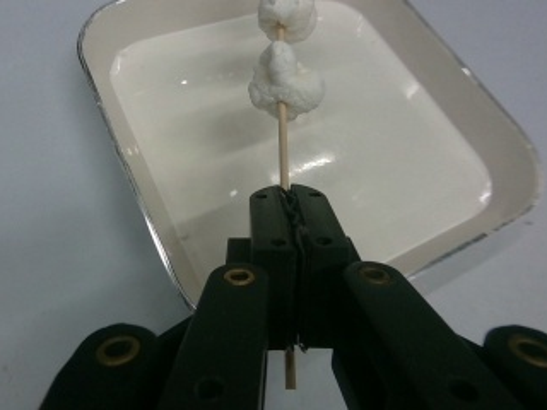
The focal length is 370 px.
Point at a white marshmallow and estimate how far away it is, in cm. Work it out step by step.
Location: (286, 82)
Opposite edges: (259, 63), (309, 110)
Apparent size = sqrt((309 - 259)^2 + (110 - 63)^2) = 69 px
Physical size ≈ 1.9 cm
Distance = focal length * physical size / apparent size = 370 * 1.9 / 69 = 10.2 cm
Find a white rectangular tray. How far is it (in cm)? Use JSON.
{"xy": [411, 149], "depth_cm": 16.2}
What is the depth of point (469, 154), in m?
0.164
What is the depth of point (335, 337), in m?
0.077
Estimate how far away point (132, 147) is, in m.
0.141
